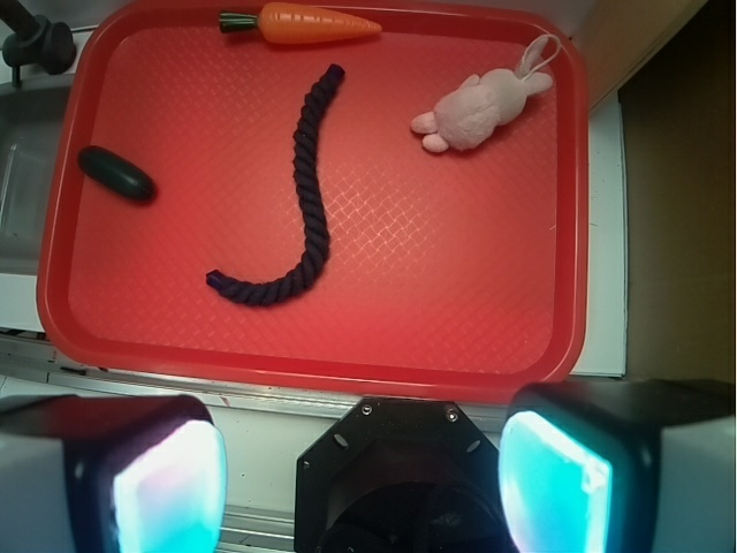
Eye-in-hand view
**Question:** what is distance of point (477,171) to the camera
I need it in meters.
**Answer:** 0.296 m

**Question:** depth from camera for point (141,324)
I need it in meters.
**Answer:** 0.292 m

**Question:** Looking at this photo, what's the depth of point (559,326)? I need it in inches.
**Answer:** 11.0 in

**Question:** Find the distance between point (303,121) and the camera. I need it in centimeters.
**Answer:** 29.3 cm

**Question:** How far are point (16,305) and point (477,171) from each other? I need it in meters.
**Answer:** 0.395 m

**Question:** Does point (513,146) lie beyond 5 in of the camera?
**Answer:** yes

